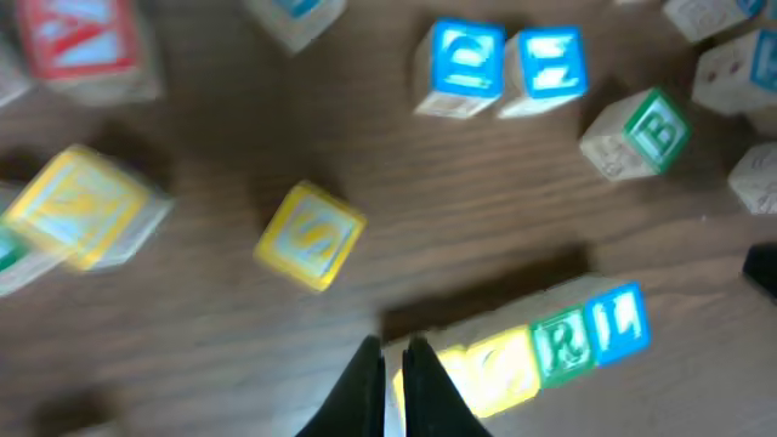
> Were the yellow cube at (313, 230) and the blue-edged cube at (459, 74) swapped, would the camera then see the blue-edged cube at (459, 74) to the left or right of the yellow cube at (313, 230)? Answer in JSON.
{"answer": "left"}
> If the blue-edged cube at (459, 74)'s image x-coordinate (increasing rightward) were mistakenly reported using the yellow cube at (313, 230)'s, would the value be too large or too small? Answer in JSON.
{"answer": "too small"}
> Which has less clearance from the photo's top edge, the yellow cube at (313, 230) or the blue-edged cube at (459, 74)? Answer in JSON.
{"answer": "the blue-edged cube"}
